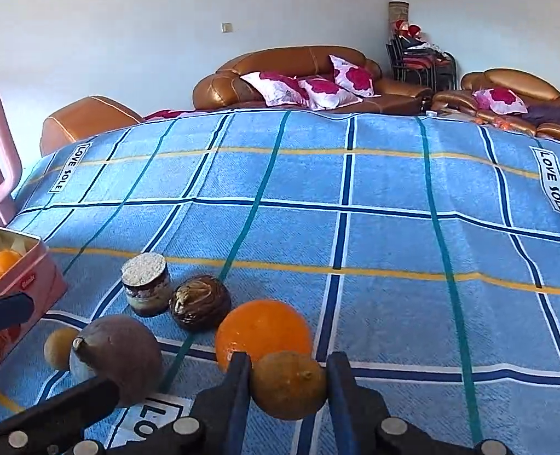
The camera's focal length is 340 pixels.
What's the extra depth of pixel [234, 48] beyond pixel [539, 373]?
94.8 inches more distance.
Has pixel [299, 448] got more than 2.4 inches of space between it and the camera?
Yes
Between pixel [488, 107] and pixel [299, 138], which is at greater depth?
Pixel [488, 107] sits farther back.
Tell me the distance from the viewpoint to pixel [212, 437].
2.7 inches, roughly.
